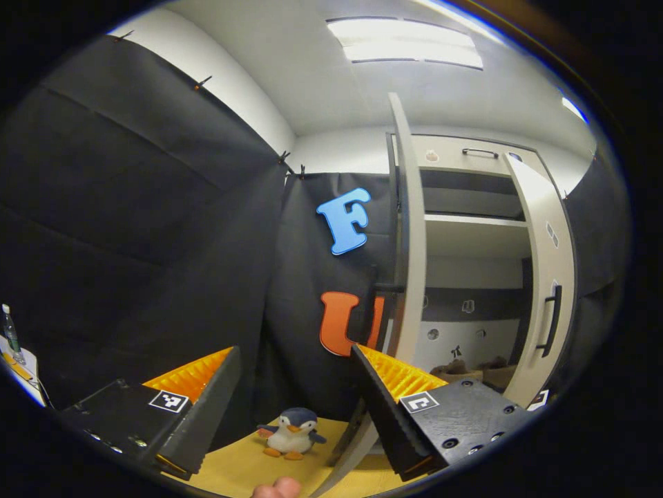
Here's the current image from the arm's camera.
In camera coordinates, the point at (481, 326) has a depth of 52.7 cm.
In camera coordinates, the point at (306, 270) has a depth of 92.5 cm.
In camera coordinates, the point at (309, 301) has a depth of 87.3 cm.
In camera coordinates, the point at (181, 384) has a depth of 7.2 cm.
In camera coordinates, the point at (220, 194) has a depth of 65.2 cm.
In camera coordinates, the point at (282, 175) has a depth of 103.6 cm.
